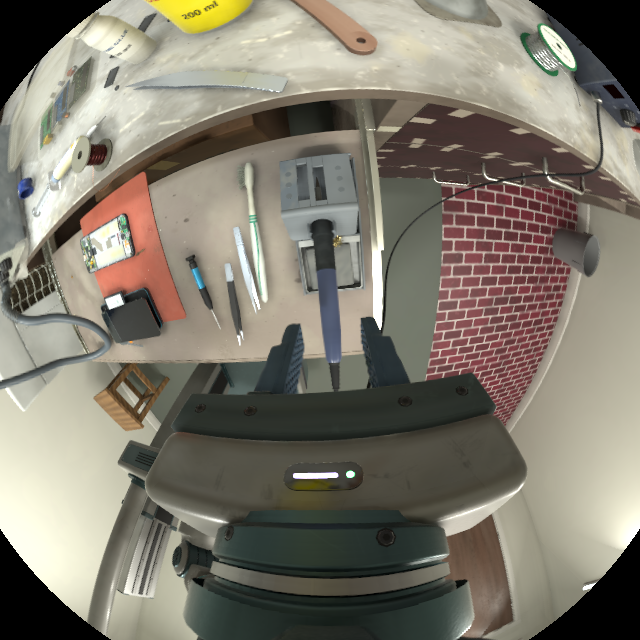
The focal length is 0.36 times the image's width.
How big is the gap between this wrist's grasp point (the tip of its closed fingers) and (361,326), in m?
0.024

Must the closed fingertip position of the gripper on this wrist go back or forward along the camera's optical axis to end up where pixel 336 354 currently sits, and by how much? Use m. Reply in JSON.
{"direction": "forward", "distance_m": 0.021}

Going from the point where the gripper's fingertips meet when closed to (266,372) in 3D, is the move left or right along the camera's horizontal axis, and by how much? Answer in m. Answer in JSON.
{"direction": "left", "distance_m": 0.035}

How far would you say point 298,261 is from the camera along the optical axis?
11.01 inches

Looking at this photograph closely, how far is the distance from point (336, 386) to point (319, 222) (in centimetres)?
14.3

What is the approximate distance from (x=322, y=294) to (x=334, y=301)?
1.2 cm

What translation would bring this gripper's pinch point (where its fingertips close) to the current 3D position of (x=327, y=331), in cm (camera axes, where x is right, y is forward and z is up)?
(-0.2, 2.3, 0.0)

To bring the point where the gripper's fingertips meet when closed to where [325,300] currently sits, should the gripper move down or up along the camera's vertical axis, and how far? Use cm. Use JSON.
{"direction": "up", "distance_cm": 2.5}

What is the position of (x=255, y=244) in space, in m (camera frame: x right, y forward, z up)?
(-0.077, 0.259, 0.091)

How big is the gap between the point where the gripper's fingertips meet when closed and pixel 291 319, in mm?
164

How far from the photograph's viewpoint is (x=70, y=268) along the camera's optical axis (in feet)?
0.914

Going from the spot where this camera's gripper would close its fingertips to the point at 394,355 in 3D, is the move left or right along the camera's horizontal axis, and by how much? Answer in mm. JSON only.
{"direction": "right", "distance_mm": 29}

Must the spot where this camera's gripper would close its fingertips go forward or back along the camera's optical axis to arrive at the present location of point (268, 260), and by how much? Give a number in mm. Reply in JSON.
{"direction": "forward", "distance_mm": 116}

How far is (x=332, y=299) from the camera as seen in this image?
7.40 inches

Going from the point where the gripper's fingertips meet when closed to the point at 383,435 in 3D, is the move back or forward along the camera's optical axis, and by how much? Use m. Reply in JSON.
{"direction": "back", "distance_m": 0.105}

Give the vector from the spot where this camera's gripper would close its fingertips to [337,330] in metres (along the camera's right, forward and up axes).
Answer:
(0.006, 0.023, 0.000)

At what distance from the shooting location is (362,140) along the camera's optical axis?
0.205 meters

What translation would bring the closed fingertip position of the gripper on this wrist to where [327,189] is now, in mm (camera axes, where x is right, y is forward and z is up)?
(-2, 17, 124)

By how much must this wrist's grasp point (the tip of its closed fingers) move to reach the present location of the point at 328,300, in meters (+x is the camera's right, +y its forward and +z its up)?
(-0.001, 0.024, 0.025)
